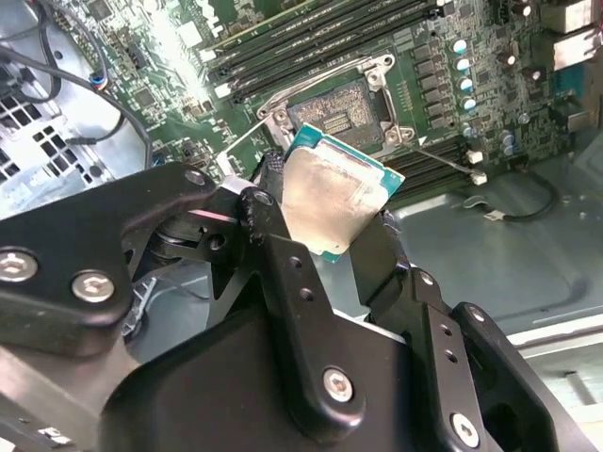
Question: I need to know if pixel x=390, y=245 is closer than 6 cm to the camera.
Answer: No

